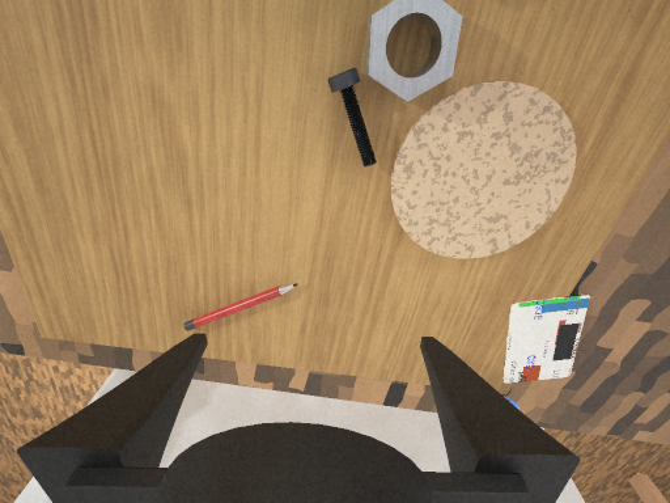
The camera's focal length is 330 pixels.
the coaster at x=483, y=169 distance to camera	7.3 in
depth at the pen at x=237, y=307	9.2 in
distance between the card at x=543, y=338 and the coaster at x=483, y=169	6.0 in
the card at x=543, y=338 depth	9.9 in
